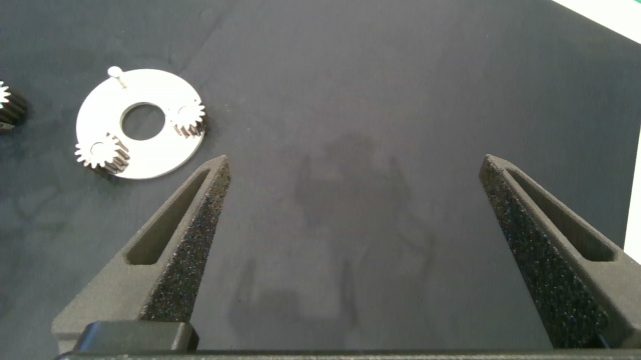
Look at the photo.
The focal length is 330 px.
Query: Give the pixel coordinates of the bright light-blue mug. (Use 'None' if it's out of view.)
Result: None
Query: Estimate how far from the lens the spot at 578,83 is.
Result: 48.9 cm
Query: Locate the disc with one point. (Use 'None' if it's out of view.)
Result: 100,110
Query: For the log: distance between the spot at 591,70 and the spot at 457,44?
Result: 22.0 cm
